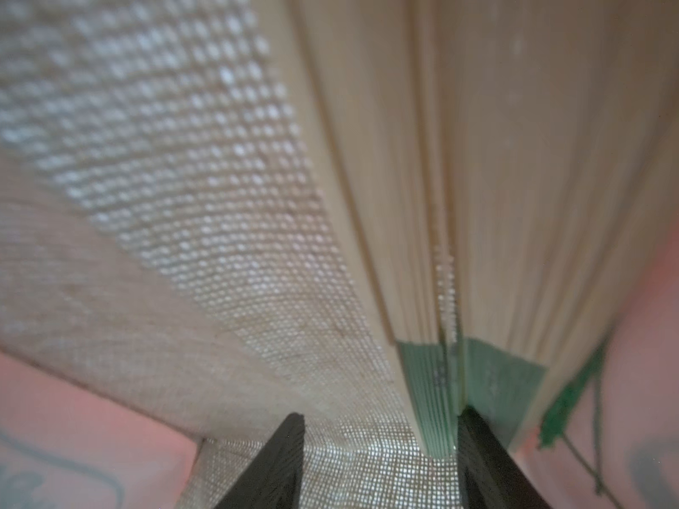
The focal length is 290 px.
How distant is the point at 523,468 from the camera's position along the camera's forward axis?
0.726 ft

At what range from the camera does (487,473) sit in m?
0.07

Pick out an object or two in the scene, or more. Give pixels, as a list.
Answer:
- green-papered folding fan [428, 387]

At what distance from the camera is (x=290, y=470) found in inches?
3.10

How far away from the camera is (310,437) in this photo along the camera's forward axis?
283 mm

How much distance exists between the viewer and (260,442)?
0.32 metres

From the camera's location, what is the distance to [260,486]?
0.06 meters
